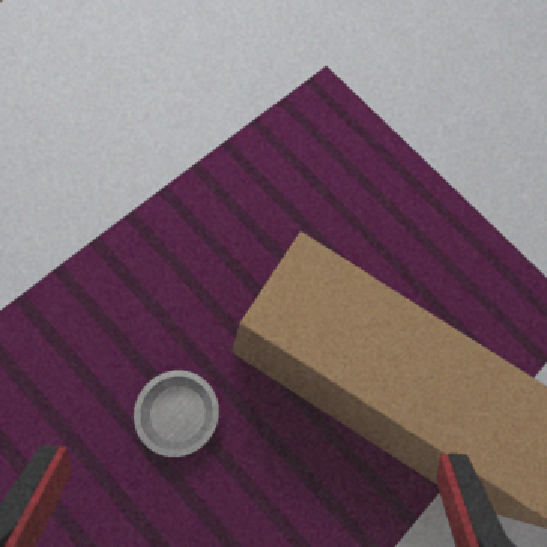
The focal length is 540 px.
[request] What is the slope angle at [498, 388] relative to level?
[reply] 0 degrees.
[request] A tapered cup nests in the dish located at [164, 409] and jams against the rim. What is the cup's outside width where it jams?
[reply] 5.7 centimeters.
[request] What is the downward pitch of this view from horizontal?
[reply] 72 degrees.
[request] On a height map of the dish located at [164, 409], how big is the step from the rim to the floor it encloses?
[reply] 1.9 centimeters.
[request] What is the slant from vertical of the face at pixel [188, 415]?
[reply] 90 degrees.
